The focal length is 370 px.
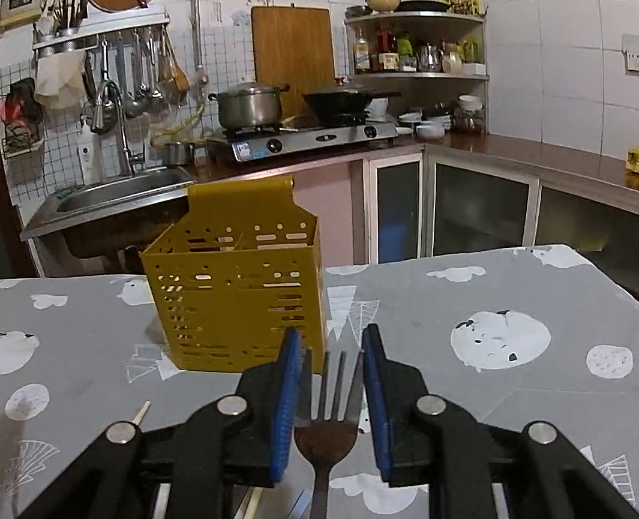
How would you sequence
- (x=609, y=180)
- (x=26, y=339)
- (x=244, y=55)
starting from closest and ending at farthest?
(x=26, y=339) → (x=609, y=180) → (x=244, y=55)

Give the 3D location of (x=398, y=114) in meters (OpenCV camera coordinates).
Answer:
(0.453, -0.830, 1.974)

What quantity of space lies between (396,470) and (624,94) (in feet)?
5.80

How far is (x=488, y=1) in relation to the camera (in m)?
1.43

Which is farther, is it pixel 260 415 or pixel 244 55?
pixel 244 55

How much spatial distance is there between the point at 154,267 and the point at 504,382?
0.33 m

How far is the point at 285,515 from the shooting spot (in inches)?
8.03

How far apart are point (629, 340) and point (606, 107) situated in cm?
145.1

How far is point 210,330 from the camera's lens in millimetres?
321

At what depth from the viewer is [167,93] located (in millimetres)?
1325

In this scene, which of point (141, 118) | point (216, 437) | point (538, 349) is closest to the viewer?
point (216, 437)

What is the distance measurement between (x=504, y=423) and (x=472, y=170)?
123.1 cm

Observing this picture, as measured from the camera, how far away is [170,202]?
1105mm

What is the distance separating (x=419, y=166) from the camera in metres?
1.50

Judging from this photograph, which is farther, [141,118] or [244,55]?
[244,55]

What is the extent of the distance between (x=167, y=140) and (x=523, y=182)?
4.568 feet

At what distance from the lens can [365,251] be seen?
1.52 meters

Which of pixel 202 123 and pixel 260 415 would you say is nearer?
pixel 260 415

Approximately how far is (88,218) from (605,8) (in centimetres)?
210.6

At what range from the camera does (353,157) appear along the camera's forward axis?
4.308 ft

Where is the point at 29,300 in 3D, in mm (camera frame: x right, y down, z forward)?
(-461, 72, 452)

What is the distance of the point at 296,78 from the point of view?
1643 millimetres

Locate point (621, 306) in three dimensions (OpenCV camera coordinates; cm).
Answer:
(38.3, 6.6, 35.2)
